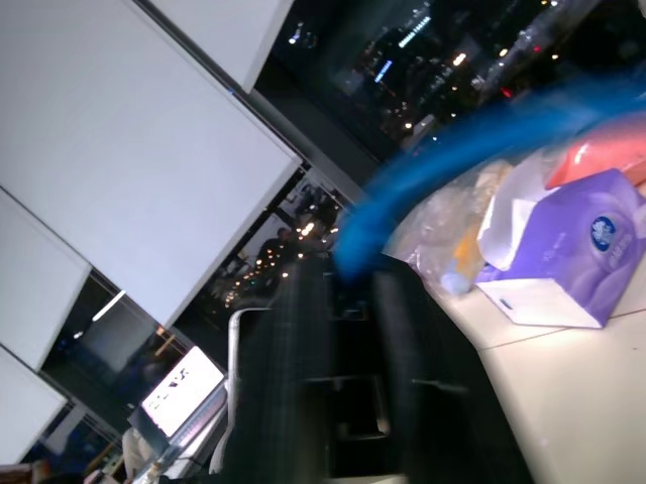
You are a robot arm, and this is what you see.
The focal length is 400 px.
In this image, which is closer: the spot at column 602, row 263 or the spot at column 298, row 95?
spot at column 602, row 263
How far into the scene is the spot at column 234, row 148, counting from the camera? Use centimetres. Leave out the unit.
103.6
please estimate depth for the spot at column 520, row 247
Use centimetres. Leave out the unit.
34.9
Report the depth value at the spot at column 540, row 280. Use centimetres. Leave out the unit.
31.1
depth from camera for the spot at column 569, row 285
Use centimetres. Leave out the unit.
30.0
